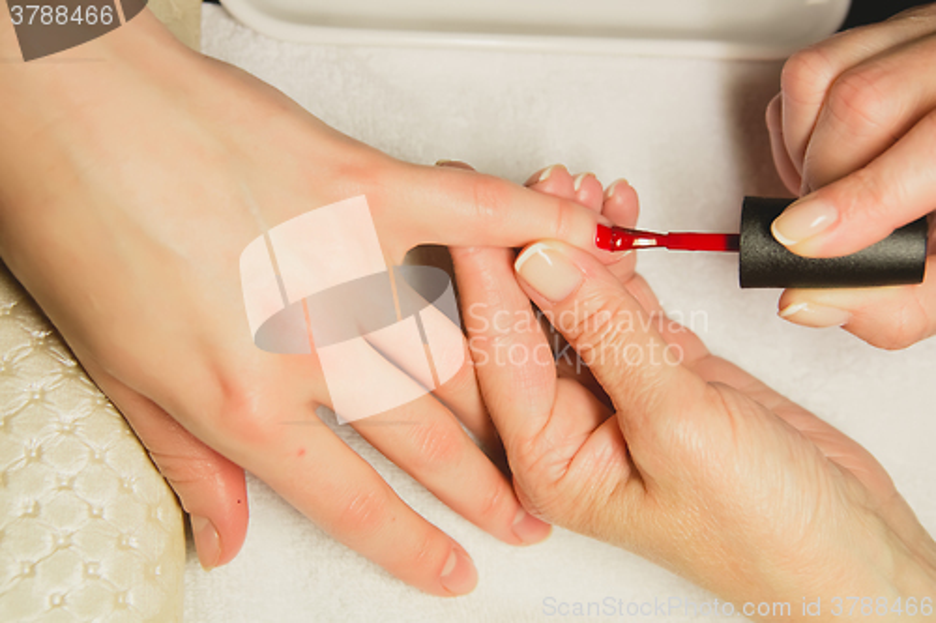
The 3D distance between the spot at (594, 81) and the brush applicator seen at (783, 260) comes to 7.8 centimeters.
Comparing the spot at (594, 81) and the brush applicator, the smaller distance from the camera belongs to the brush applicator.
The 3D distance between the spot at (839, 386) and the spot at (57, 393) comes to 18.2 centimeters.
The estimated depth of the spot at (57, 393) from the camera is 18.7 centimeters.
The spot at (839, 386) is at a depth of 23.1 centimeters.
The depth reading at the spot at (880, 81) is 18.6 centimeters.
